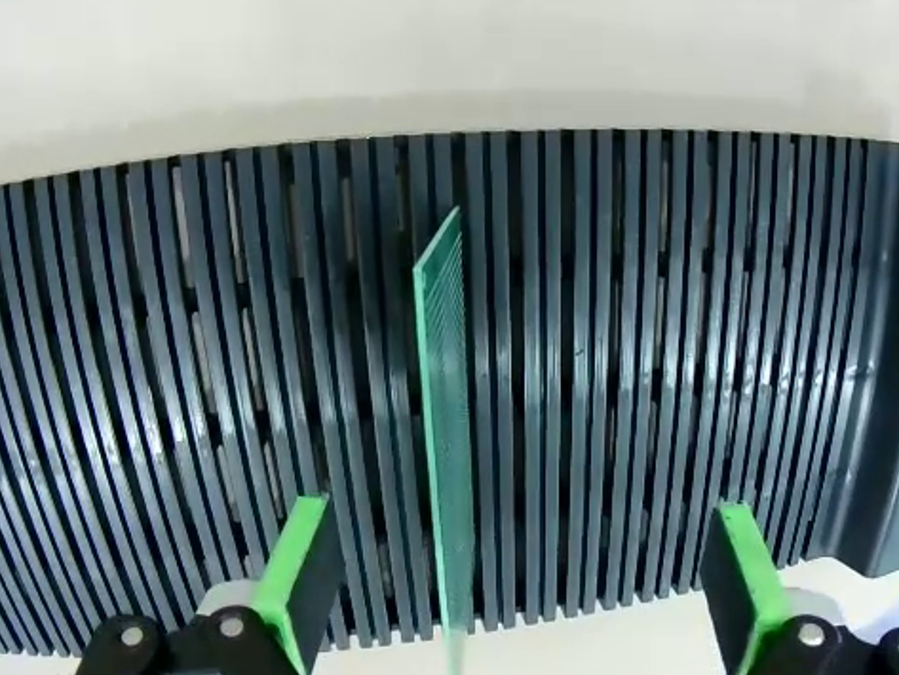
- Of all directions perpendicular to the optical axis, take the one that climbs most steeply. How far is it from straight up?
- ~70°
